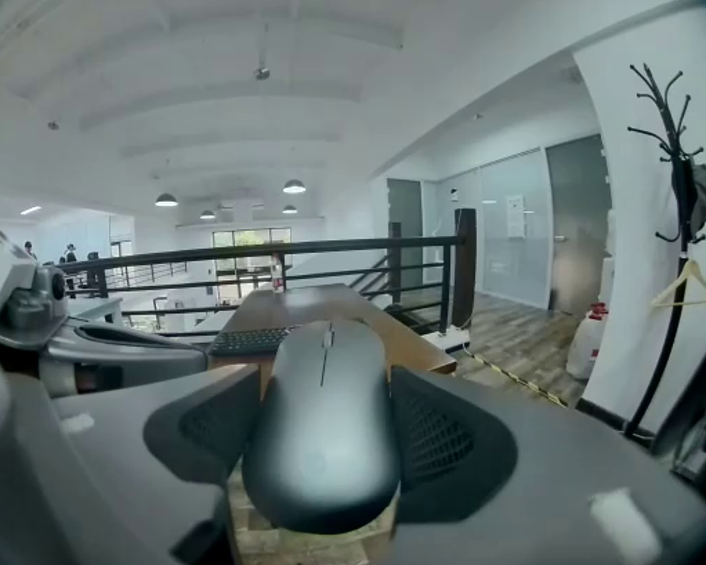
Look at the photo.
Operator: What depth does the camera see the surface at (x=270, y=314) at (m)? A rough figure will do. Answer in a sentence.
Robot: In this image, the depth of the surface at (x=270, y=314) is roughly 0.8 m.
Operator: Point to a mouse.
Robot: (x=321, y=424)
Operator: Compute the depth of the surface at (x=398, y=91) in camera coordinates. Measure in m. A rough figure will do. Answer in a sentence.
Robot: Seen from the camera, the surface at (x=398, y=91) lies at a depth of 2.1 m.
